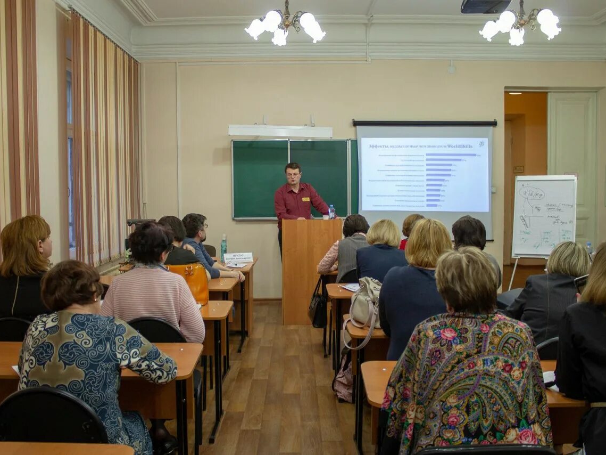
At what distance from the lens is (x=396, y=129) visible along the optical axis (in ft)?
22.5

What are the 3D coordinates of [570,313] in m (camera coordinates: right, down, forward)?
(0.90, 0.29, 1.80)

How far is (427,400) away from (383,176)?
5.45 metres

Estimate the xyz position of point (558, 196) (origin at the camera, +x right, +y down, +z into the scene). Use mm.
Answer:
(3078, -368, 6419)

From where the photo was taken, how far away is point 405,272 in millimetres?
2467

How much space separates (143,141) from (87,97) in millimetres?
1878

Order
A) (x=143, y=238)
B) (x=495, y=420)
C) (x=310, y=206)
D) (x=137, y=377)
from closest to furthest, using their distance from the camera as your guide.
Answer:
(x=495, y=420), (x=137, y=377), (x=143, y=238), (x=310, y=206)

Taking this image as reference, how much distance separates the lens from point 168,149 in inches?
270

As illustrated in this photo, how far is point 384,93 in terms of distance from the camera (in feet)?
22.4

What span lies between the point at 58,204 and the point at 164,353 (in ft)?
9.52

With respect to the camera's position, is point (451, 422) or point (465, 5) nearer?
point (451, 422)

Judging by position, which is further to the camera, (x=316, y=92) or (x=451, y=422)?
(x=316, y=92)

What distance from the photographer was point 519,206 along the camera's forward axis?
6.71 m

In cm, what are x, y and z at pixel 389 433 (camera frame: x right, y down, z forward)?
(28, 67, 173)

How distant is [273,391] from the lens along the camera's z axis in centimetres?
378

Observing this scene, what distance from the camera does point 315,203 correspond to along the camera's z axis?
6382 millimetres

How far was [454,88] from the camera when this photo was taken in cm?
687

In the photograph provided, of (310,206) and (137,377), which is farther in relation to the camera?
(310,206)

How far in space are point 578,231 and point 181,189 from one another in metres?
5.36

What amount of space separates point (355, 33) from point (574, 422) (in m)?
5.59

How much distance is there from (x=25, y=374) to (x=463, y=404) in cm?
138

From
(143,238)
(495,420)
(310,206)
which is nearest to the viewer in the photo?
(495,420)

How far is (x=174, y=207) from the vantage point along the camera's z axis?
6.90 metres
